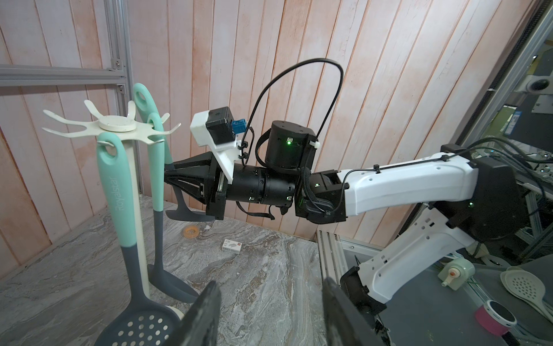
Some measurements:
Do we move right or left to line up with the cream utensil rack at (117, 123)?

left

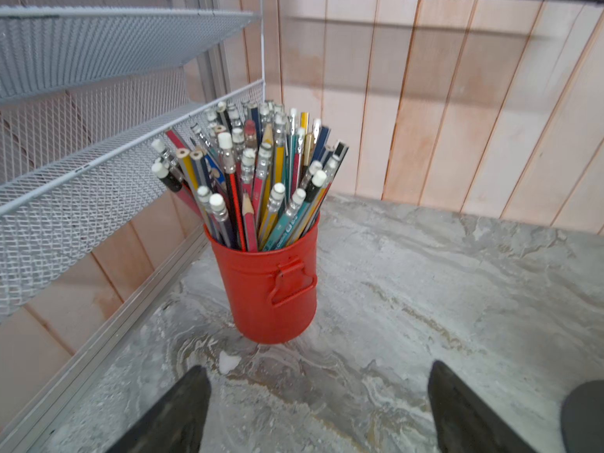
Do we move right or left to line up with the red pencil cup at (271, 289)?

left

